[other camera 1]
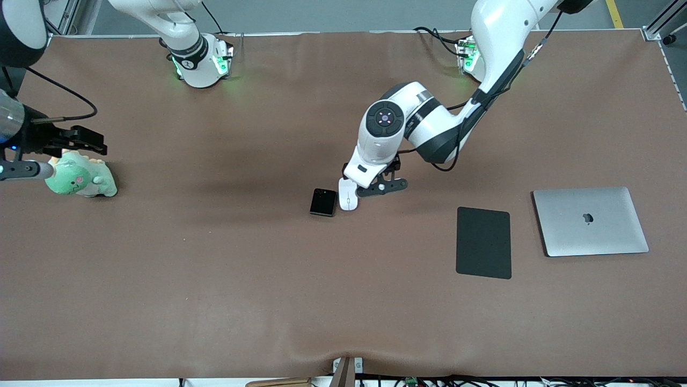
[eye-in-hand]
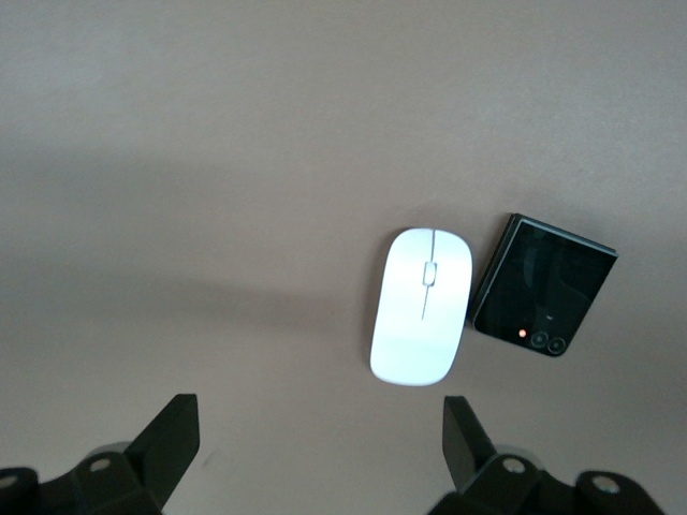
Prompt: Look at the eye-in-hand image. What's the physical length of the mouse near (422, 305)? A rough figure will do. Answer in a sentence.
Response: My estimate is 0.11 metres.

